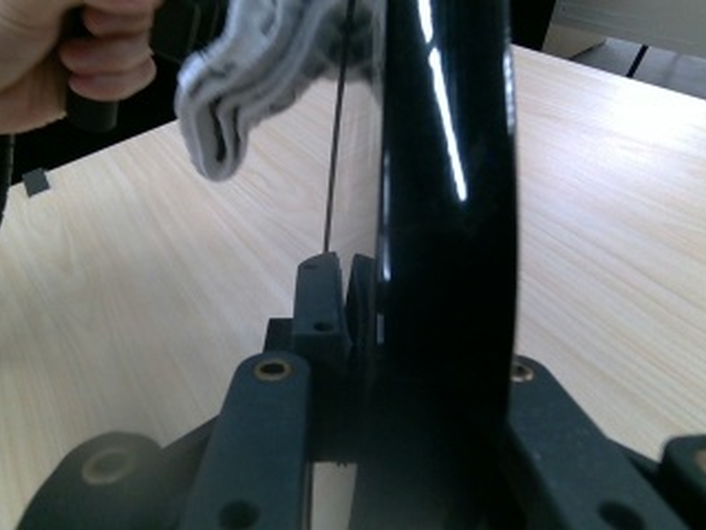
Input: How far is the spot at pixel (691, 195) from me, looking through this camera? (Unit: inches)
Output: 13.9 in, roughly.
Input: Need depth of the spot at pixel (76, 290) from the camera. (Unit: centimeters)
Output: Estimated at 33.3 cm.
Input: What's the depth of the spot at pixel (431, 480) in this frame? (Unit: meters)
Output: Depth: 0.064 m.
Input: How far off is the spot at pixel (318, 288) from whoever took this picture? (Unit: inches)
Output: The spot at pixel (318, 288) sits about 3.9 in away.
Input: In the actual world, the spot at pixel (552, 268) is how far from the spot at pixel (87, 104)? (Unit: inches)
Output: Looks like 11.1 in.
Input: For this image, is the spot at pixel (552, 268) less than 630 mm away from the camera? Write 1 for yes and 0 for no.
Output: 1
